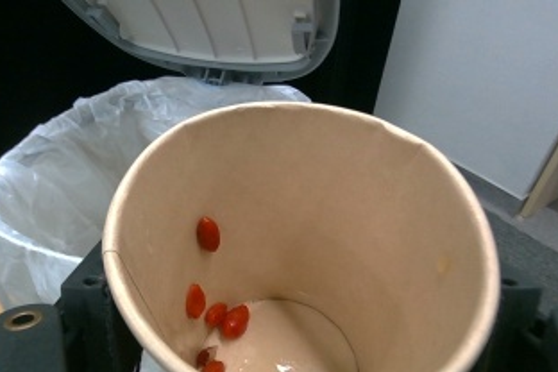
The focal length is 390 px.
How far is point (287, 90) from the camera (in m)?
0.31
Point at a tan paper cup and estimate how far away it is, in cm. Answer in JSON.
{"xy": [340, 204], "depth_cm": 12.2}
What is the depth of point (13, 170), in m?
0.24
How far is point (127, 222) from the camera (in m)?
0.08
